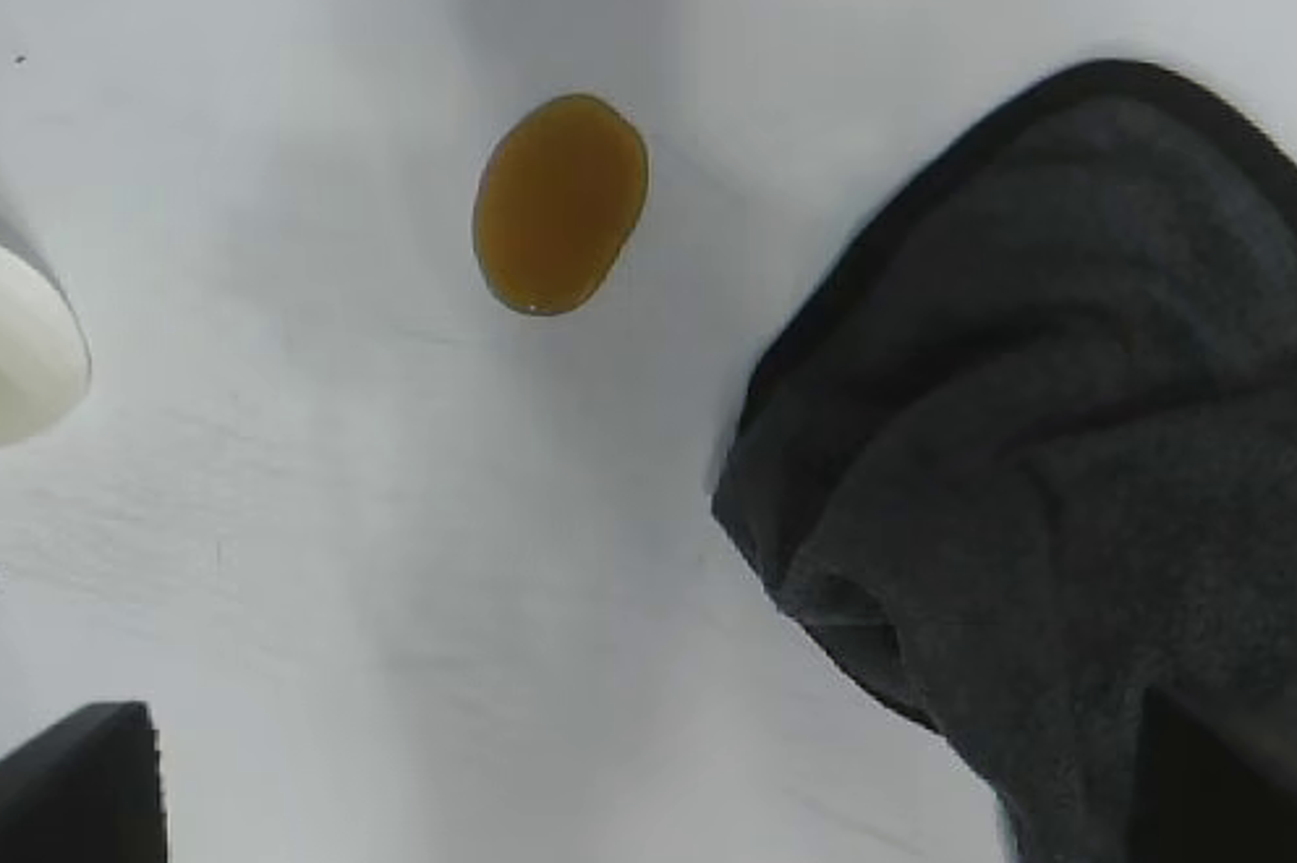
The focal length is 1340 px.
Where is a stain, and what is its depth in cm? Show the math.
Position in the image: (566, 179)
Edges: (503, 299), (611, 105)
Span in the image = sqrt((611 - 503)**2 + (299 - 105)**2) = 222 px
Actual span ~ 5.3 cm
Distance from the camera = focal length * actual span / span in the image = 1340 * 5.3 / 222 = 32.0 cm
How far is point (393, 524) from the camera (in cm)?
34.6
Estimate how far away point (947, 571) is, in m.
0.250
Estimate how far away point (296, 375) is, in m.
0.356
